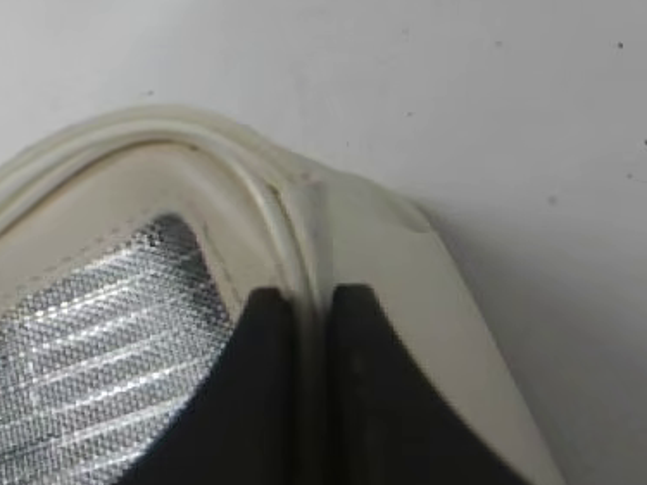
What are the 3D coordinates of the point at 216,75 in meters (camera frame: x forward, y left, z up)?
(0.290, 0.037, 0.058)

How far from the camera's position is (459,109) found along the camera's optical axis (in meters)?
0.26

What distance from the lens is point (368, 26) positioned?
0.889 ft

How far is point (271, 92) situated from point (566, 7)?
0.10 m

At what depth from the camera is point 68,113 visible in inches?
12.28

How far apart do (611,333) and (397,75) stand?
100 mm

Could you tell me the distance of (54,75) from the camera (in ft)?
1.03

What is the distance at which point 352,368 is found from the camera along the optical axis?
9.4cm

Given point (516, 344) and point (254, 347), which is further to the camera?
point (516, 344)

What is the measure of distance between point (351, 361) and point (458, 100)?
17.7cm

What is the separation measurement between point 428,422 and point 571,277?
6.67 inches

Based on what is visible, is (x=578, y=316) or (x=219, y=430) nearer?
(x=219, y=430)

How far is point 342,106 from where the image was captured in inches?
10.73

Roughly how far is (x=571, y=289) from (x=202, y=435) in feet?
0.59

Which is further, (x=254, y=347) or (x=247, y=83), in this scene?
(x=247, y=83)

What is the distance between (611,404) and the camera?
237mm

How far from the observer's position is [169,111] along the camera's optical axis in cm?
29.6

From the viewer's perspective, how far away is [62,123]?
0.31 metres

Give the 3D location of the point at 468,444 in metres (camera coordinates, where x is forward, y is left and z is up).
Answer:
(0.080, -0.013, -0.019)

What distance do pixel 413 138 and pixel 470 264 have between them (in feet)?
0.14

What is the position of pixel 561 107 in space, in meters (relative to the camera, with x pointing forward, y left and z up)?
(0.247, -0.070, 0.040)
